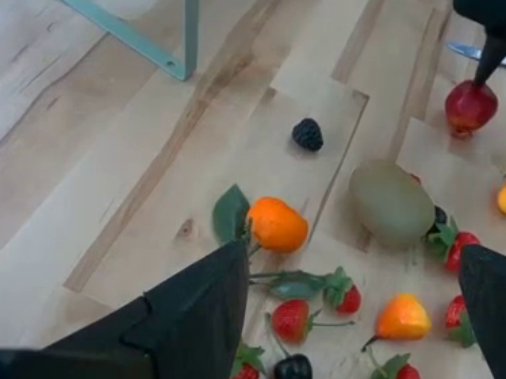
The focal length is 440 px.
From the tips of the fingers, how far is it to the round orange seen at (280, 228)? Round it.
The distance separating the round orange seen at (280, 228) from the fingertips is 7 inches.

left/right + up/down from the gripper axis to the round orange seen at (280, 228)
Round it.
The in-plane displacement from the gripper axis to the round orange seen at (280, 228) amounts to 1 inch to the left and 3 inches down.

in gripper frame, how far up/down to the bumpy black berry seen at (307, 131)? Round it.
For the arm to point straight at the bumpy black berry seen at (307, 131), its up/down shift in the end effector's frame is 1 inch down.

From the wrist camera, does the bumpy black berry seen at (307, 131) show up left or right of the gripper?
To center on the bumpy black berry seen at (307, 131), the arm must translate left.

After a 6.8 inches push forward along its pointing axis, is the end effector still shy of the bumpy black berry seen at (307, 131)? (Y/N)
Y

